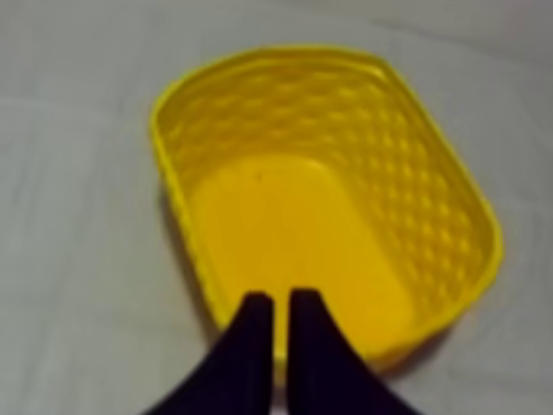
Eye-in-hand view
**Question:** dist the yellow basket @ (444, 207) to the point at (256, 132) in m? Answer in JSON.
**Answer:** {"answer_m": 0.153}

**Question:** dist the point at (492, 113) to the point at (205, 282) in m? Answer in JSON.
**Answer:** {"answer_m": 0.361}

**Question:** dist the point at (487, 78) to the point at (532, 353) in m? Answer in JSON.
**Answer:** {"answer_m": 0.286}

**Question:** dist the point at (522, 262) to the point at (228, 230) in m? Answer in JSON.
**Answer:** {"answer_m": 0.230}

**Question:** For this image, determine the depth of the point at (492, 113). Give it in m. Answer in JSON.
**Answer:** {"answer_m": 0.562}

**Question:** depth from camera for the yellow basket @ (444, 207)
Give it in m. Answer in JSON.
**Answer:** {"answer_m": 0.402}

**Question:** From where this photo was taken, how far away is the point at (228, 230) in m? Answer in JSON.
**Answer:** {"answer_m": 0.452}

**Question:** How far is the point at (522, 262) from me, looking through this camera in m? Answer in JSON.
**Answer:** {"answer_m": 0.470}

